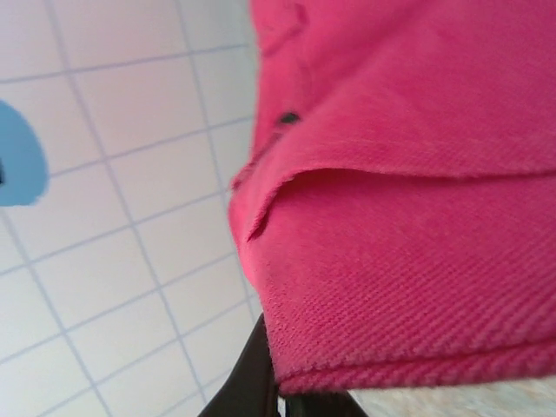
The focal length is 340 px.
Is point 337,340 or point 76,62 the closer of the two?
point 337,340

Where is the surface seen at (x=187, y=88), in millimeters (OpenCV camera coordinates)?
(-85, -117, 322)

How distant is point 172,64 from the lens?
1.018 feet

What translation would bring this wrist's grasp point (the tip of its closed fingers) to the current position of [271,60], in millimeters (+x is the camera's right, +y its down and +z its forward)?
(-6, -141, 147)

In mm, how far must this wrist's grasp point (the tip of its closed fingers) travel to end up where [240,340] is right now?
345

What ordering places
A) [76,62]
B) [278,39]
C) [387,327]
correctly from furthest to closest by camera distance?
[76,62] → [278,39] → [387,327]

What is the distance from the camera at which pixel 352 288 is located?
0.069 meters

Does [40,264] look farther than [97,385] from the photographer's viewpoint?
No

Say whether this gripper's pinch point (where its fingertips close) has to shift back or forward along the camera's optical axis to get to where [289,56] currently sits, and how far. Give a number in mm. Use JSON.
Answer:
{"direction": "forward", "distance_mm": 131}

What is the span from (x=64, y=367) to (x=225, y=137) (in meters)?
0.263

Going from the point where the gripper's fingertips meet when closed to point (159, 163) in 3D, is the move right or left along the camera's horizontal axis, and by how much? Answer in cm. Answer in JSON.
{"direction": "left", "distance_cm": 11.2}

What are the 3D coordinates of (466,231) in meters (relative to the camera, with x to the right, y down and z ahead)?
(0.040, 0.004, 0.072)

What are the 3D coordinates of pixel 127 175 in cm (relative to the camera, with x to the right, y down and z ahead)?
(-13.5, -3.3, 30.6)

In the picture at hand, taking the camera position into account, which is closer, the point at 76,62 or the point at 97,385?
the point at 76,62

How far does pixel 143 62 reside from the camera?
0.297 metres

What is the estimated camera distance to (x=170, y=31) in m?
0.304

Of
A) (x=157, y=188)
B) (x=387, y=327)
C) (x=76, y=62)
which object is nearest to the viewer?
(x=387, y=327)

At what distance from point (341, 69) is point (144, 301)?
0.918 feet

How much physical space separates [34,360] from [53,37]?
26.7 centimetres

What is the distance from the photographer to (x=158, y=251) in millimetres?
336

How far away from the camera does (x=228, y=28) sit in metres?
0.333

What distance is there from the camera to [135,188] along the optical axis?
0.313 m

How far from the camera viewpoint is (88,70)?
275 millimetres

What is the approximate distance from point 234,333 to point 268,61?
305 millimetres

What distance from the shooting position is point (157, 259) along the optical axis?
33.7 cm

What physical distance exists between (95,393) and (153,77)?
11.99 inches

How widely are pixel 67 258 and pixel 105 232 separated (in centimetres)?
3.7
